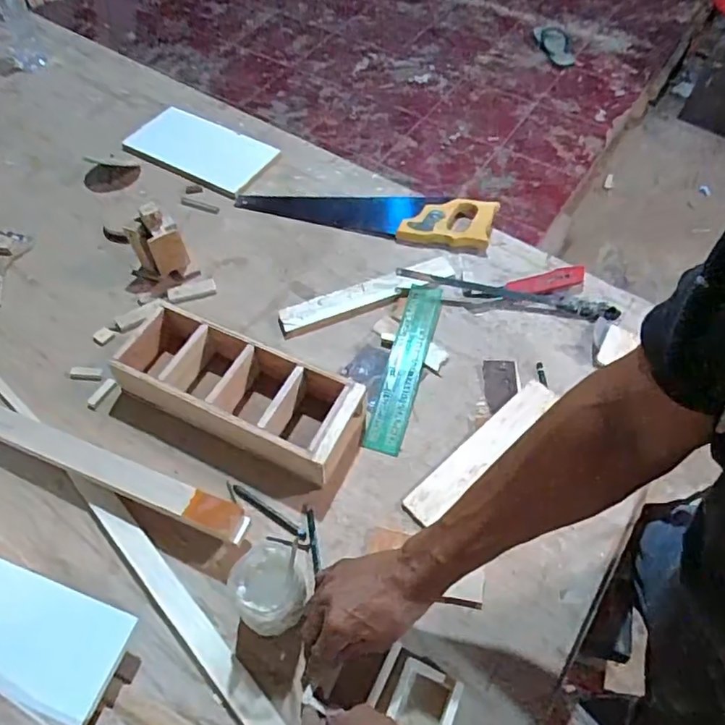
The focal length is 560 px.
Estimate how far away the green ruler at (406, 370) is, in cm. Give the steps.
Opposite edges: (429, 285), (378, 452)
Physical span ≈ 22.7 cm
Span in the image = sqrt((429 - 378)^2 + (452 - 285)^2) = 175 px
Distance from the camera = focal length * physical span / span in the image = 560 * 22.7 / 175 = 72.6 cm
